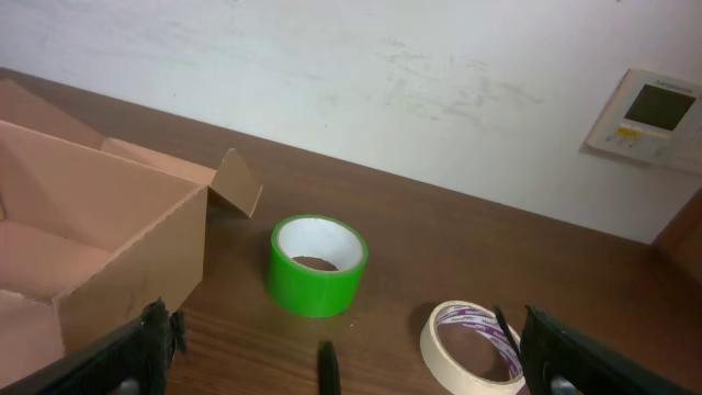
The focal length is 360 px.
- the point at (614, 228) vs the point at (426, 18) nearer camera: the point at (426, 18)
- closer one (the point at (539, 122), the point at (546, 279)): the point at (546, 279)
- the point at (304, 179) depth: 52.8 cm
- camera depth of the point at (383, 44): 53.6 cm
